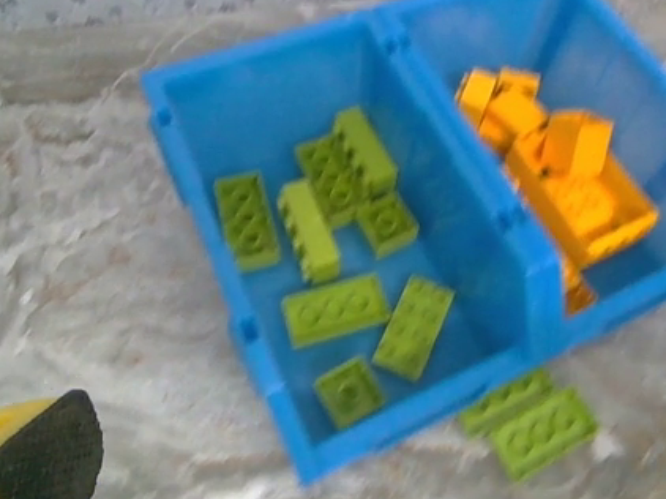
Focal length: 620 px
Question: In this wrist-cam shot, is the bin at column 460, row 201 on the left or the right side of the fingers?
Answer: My answer: right.

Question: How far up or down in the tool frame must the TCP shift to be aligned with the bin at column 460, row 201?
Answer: The gripper should go 3.3 inches down.

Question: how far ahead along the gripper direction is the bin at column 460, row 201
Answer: About 10.2 inches along the axis.

